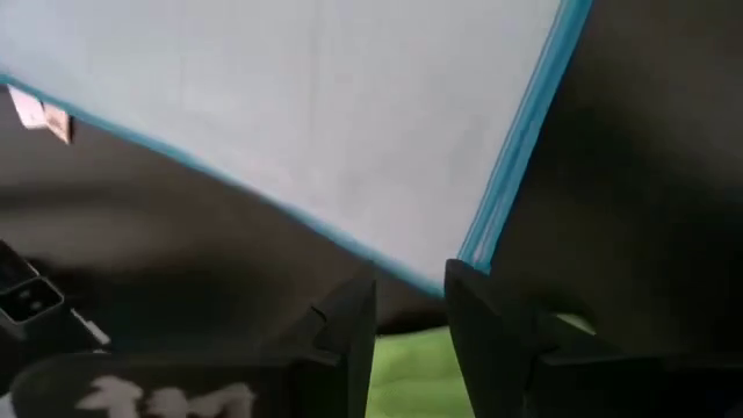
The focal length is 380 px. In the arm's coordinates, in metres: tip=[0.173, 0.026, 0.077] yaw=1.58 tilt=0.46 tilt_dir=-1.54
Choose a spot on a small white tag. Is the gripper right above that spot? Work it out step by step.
Small white tag: at (29, 108)
Spot straight below the gripper: (474, 193)
Gap right in the picture: about -0.366 m
Gap up in the picture: about 0.022 m
Picture right, in the arm's axes = (cos(yaw), sin(yaw)) = (cos(1.58), sin(1.58)) = (-0.009, 1.000)
Picture up, in the arm's axes = (-sin(yaw), cos(yaw)) = (-1.000, -0.009)
Move = gap right * picture right + gap up * picture up = -0.366 * (-0.009, 1.000) + 0.022 * (-1.000, -0.009) = (-0.019, -0.366) m
Goal = tip + move = (0.173, 0.026) + (-0.019, -0.366) = (0.154, -0.340) m
Length of the move = sqrt((-0.019)^2 + (-0.366)^2) = 0.366 m
Lined up (within 0.02 m)? 0.366 >= 0.02, so no
